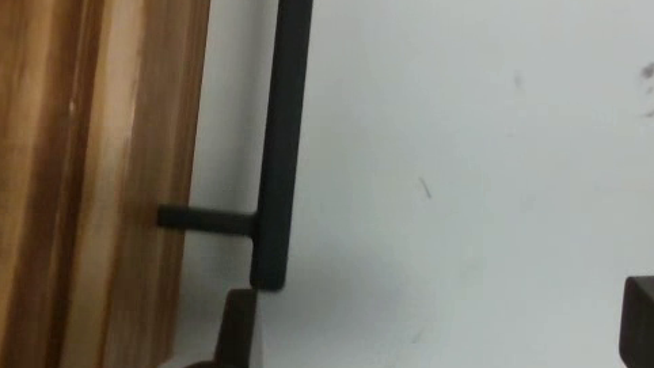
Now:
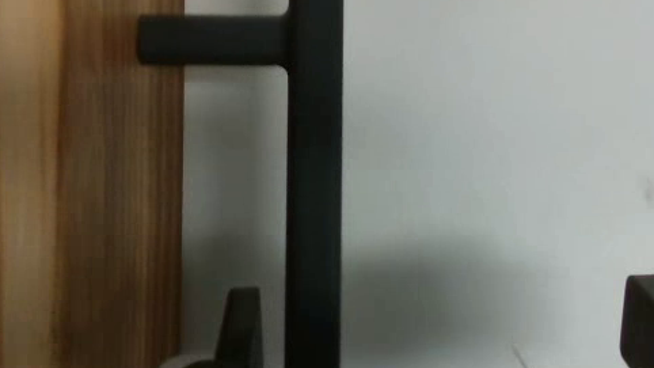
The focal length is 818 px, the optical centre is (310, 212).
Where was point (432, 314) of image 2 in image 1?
[366, 152]
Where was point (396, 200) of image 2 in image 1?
[349, 74]
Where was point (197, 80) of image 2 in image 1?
out of view
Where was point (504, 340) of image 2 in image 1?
[413, 171]
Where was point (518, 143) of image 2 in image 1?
[434, 41]
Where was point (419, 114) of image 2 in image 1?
[370, 18]
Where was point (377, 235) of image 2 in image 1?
[334, 96]
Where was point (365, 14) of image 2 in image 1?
out of view
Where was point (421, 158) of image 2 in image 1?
[368, 47]
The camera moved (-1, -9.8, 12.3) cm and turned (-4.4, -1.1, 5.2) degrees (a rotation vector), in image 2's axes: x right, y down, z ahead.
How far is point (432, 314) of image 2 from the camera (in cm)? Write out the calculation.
In image 1: (366, 152)
Lens distortion: small
Corrected for the turn = (366, 152) rotated by (4.4, 1.1, -5.2) degrees = (374, 83)
Shift in y = 83 − 314 = -231 px
Pixels from centre = 83 − 212 = -129 px
Depth = (focal length × move down − pixels from centre × move ahead) ÷ shift = (818 × (-9.8) − (-129) × 12.3) ÷ (-231) = (-8016.4 − (-1586.7)) ÷ (-231) = -6429.7 ÷ (-231) = 27.8 cm
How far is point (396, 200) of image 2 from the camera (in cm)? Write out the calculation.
In image 1: (349, 74)
Lens distortion: small
Corrected for the turn = (349, 74) rotated by (4.4, 1.1, -5.2) degrees = (350, 5)
Shift in y = 5 − 200 = -195 px
Pixels from centre = 5 − 212 = -207 px
Depth = (focal length × move down − pixels from centre × move ahead) ÷ shift = (818 × (-9.8) − (-207) × 12.3) ÷ (-195) = (-8016.4 − (-2546.1)) ÷ (-195) = -5470.3 ÷ (-195) = 28.1 cm
